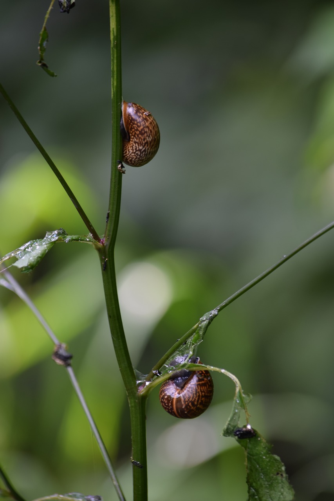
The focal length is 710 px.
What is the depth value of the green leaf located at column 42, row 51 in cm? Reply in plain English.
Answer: Its depth is about 19.7cm.
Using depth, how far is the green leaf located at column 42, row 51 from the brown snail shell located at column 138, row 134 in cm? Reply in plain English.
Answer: Straight line: 4.1cm.
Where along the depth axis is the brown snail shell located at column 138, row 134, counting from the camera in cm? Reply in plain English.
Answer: Maybe 22.3cm.
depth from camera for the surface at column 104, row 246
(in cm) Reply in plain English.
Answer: Depth: 19.8cm.
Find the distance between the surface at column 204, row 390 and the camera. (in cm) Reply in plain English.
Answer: Roughly 22.5cm.
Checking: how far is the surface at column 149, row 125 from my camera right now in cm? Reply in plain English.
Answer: Depth: 22.9cm.
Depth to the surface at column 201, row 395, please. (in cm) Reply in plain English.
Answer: Estimated at 22.4cm.
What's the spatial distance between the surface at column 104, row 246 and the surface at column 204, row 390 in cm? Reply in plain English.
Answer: Roughly 6.1cm.
